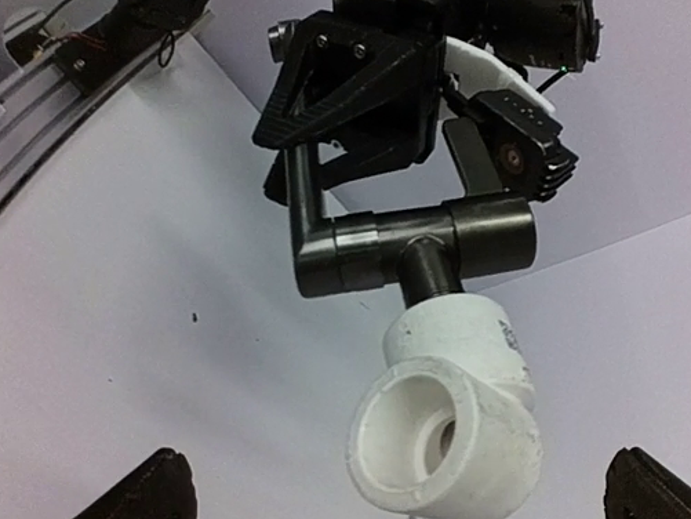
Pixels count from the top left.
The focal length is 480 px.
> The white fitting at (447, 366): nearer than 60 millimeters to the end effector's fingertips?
yes
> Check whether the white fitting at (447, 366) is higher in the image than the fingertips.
yes
